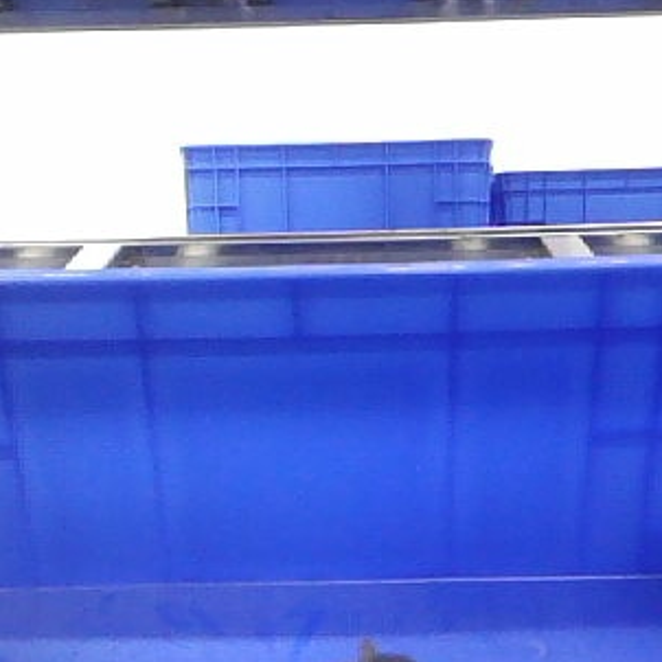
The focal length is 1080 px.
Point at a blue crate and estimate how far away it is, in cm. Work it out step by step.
Location: (397, 183)
Opposite edges: (188, 190), (490, 183)
Apparent size = √((490 - 188)² + (190 - 183)²) = 302 px
Actual size ≈ 41.8 cm
Distance = focal length × actual size / apparent size = 1080 × 41.8 / 302 = 149.5 cm
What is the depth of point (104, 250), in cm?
112.4
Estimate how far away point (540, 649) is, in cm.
48.2
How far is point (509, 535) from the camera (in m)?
0.522
